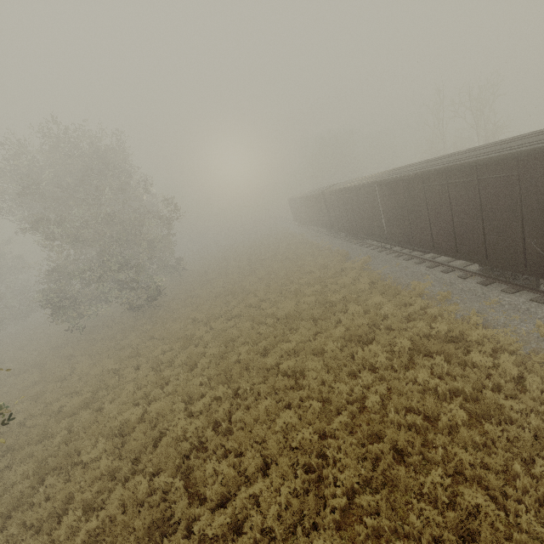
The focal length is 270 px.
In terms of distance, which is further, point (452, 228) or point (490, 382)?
point (452, 228)

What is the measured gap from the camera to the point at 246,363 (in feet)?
35.9

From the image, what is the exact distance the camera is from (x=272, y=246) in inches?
1341

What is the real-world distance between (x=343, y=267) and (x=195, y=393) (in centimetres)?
1250

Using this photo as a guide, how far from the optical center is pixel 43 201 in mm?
18891

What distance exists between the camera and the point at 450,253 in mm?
11141

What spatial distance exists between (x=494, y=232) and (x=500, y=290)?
2.52 m

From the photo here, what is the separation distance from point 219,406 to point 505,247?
1084cm

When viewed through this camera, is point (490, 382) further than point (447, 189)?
No

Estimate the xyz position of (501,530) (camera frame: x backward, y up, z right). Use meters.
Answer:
(-4.60, -4.37, 3.89)

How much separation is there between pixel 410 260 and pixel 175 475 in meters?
14.6

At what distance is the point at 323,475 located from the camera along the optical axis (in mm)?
6156

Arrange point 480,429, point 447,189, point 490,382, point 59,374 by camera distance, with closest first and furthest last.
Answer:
1. point 480,429
2. point 490,382
3. point 447,189
4. point 59,374

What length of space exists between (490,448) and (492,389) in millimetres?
1751

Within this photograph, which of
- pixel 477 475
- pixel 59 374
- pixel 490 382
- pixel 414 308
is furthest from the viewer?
pixel 59 374

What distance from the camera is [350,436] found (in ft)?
22.1

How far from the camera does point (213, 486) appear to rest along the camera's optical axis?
6453 mm

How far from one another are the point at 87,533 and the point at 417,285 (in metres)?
13.8

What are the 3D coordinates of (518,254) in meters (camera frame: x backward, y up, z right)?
(-8.30, 0.53, 7.51)

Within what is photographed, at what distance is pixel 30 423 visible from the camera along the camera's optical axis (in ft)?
39.4

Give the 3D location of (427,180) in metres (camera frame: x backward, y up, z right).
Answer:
(-11.01, 3.70, 6.31)

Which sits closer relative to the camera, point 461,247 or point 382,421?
point 382,421
